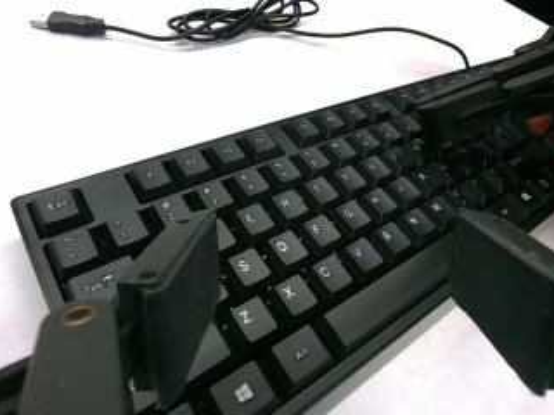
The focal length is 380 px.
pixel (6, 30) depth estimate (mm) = 263
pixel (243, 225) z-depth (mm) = 163
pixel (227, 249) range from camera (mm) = 156
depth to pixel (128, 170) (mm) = 175
